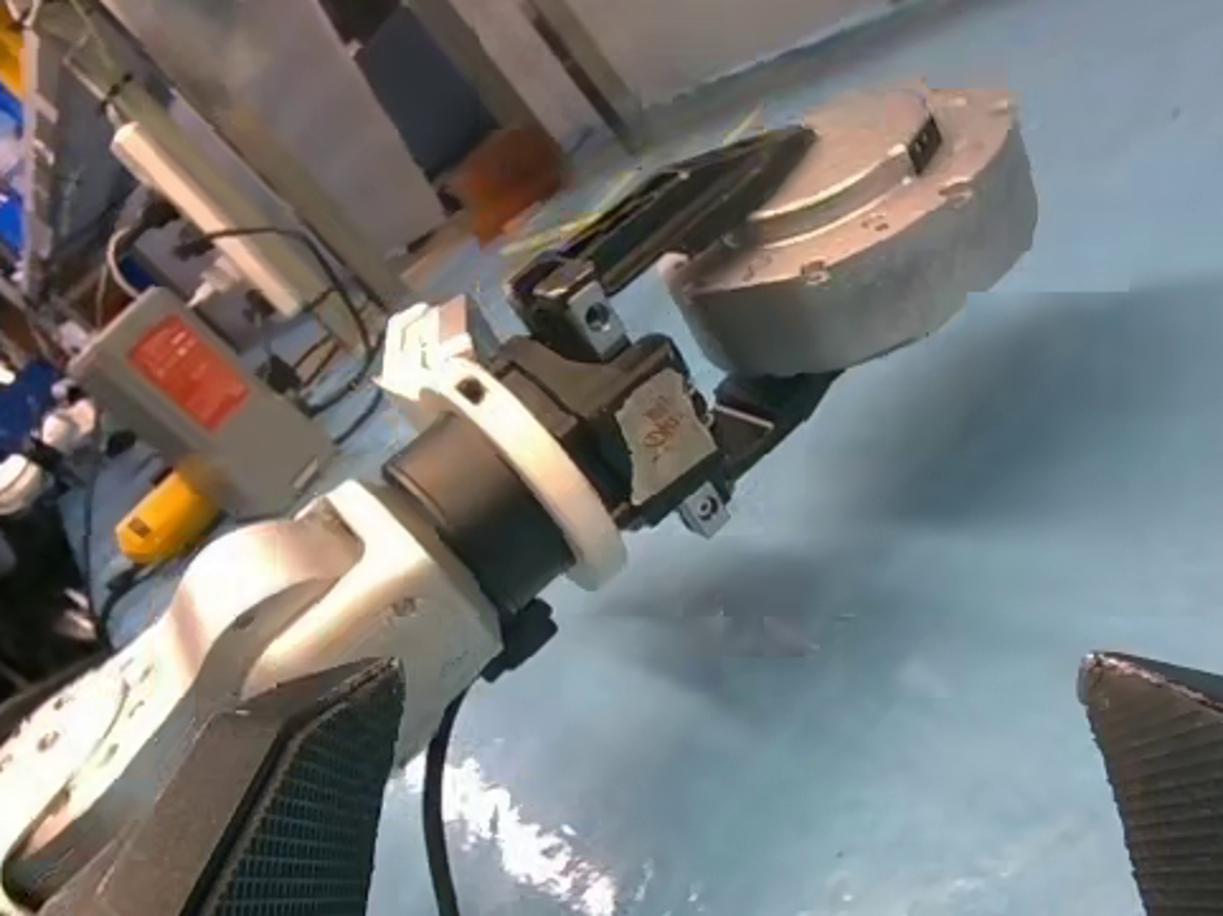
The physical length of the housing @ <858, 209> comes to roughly 0.083 m.
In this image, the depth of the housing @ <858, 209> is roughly 0.222 m.
